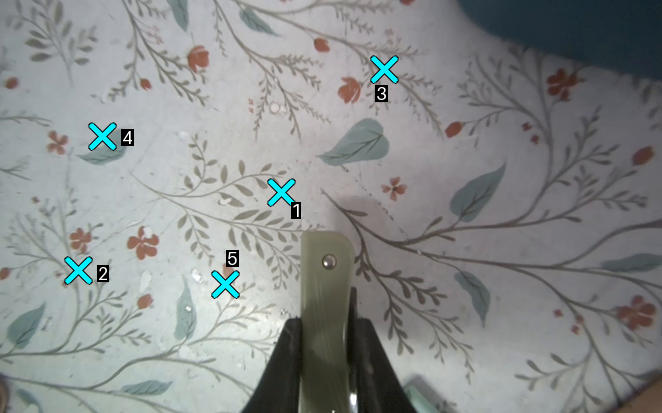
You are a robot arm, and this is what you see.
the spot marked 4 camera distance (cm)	12.2
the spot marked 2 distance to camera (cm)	12.6
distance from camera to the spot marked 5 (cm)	12.1
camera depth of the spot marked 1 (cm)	11.7
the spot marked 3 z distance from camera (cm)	11.2
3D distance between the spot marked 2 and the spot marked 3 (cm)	19.0
